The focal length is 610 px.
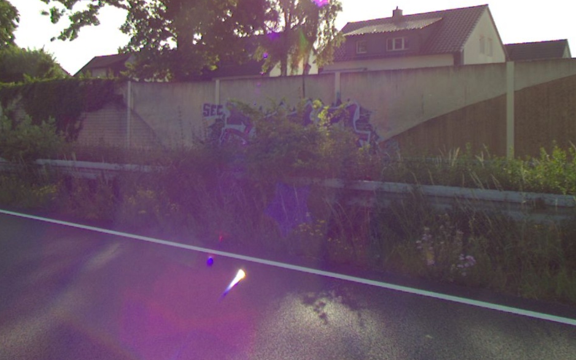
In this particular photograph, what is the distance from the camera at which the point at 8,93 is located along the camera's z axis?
35659 mm

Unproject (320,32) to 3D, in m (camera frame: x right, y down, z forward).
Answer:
(1.56, -6.85, 28.86)

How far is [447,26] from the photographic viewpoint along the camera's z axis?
43.8 m

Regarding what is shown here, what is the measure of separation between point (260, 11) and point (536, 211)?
84.7 ft

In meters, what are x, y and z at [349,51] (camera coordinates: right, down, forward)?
(4.58, -9.41, 45.80)

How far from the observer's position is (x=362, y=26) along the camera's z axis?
49390mm

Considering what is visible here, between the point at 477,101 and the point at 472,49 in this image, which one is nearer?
the point at 477,101

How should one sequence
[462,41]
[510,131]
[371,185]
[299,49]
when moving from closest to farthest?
[371,185]
[510,131]
[299,49]
[462,41]

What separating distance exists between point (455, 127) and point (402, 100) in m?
2.01

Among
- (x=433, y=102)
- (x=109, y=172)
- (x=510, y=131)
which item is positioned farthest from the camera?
(x=433, y=102)

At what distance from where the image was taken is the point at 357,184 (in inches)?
289

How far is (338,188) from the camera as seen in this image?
24.8 feet

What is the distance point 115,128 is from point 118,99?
1389 mm

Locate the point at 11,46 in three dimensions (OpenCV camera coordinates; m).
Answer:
(-23.57, -10.93, 49.82)

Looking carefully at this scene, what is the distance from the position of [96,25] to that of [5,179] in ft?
64.9

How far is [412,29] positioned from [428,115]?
24.2 metres

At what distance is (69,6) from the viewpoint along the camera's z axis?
28.4 metres

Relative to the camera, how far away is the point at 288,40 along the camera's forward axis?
29722 millimetres

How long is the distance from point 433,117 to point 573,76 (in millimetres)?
4218

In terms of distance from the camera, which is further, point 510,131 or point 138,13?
point 138,13

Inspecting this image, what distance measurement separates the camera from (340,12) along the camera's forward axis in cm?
2894

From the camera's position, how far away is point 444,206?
6.70 meters

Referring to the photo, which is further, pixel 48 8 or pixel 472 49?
pixel 472 49
